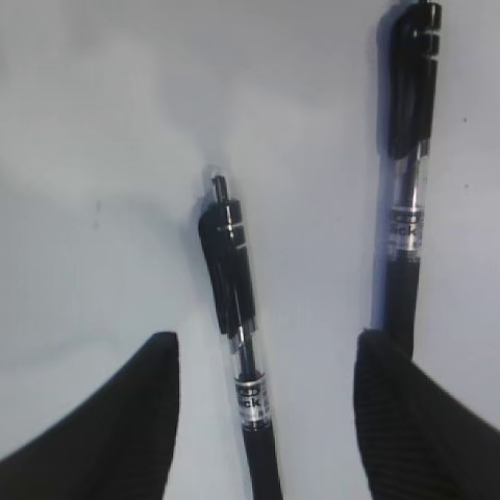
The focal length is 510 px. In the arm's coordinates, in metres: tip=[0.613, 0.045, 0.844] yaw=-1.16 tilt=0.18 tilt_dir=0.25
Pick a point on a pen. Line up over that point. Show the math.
Pen: at (220, 224)
Where the gripper would land: (260, 282)
Gap right in the picture ≈ -0.014 m
Gap up in the picture ≈ 0.023 m
Picture right, in the arm's axes = (cos(yaw), sin(yaw)) = (cos(-1.16), sin(-1.16)) = (0.399, -0.917)
Picture up, in the arm's axes = (-sin(yaw), cos(yaw)) = (0.917, 0.399)
Move = gap right * picture right + gap up * picture up = -0.014 * (0.399, -0.917) + 0.023 * (0.917, 0.399) = (0.016, 0.022) m
Goal = tip + move = (0.613, 0.045) + (0.016, 0.022) = (0.629, 0.067) m
Length of the move = sqrt(0.016^2 + 0.022^2) = 0.027 m
Lined up before moving (within 0.02 m)? 0.027 >= 0.02, so no
